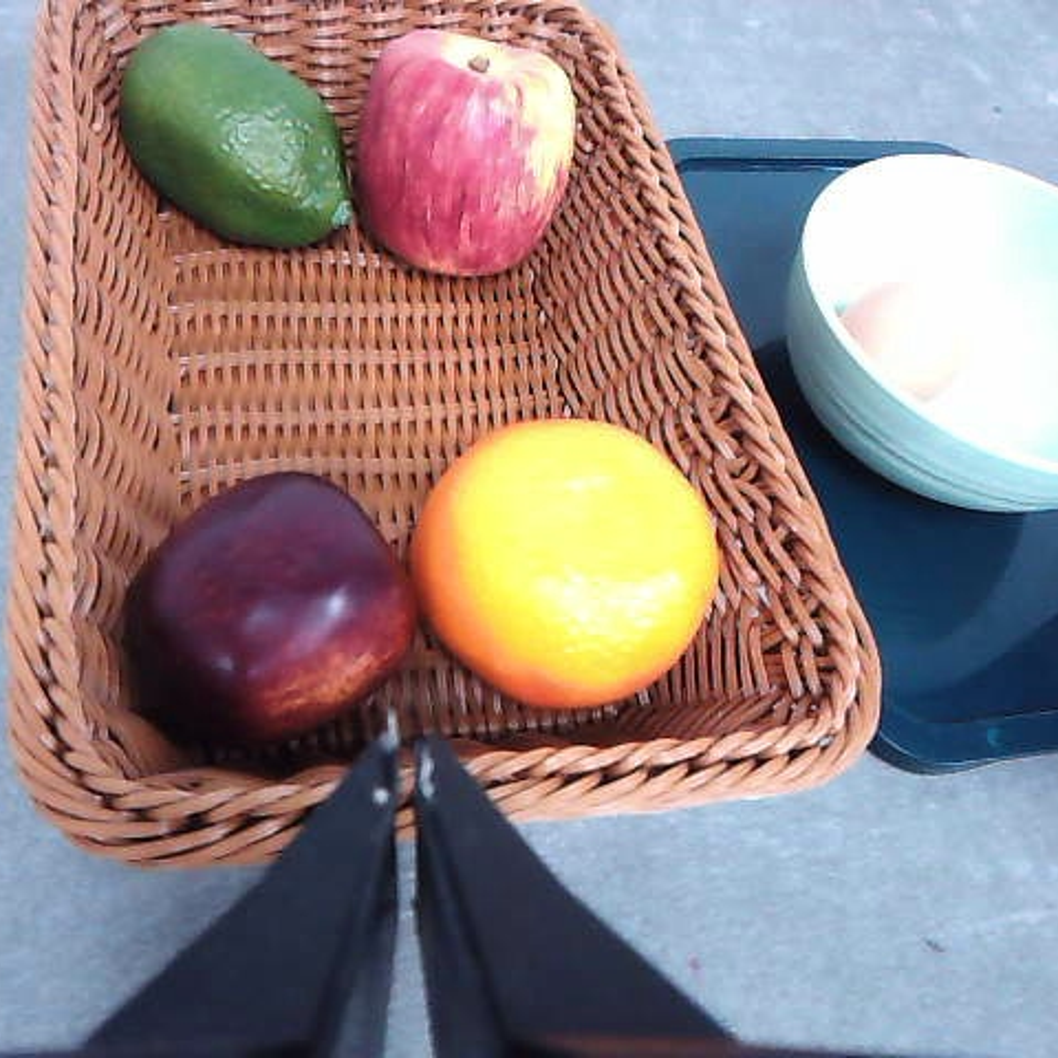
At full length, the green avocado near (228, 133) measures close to 0.08 m.
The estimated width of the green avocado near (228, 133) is 0.05 m.
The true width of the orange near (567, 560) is 0.07 m.
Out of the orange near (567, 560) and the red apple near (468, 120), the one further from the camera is the red apple.
